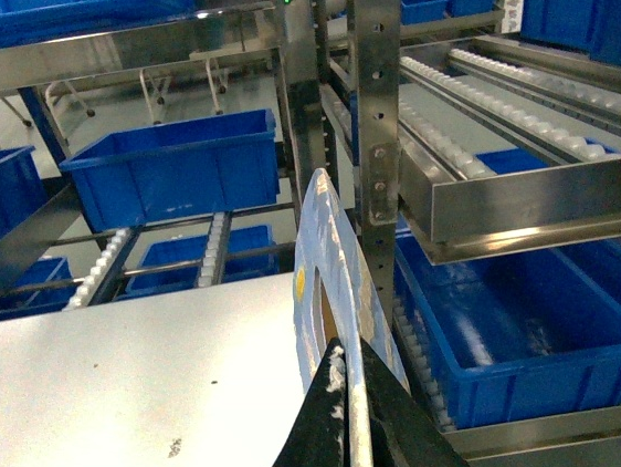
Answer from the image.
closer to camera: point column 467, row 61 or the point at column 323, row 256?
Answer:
point at column 323, row 256
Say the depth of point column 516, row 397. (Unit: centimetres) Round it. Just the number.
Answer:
79
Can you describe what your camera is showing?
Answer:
A gripper holds a pale, shiny, flexible-looking item above a white surface, in front of a metal rack with roller tracks and blue bins.
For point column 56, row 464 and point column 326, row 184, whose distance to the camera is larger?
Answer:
point column 56, row 464
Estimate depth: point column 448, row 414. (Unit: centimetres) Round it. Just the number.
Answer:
83
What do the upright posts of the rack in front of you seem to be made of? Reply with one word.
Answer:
Metal
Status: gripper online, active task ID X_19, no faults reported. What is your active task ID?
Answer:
X_19
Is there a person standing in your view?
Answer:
No, nobody is visible.
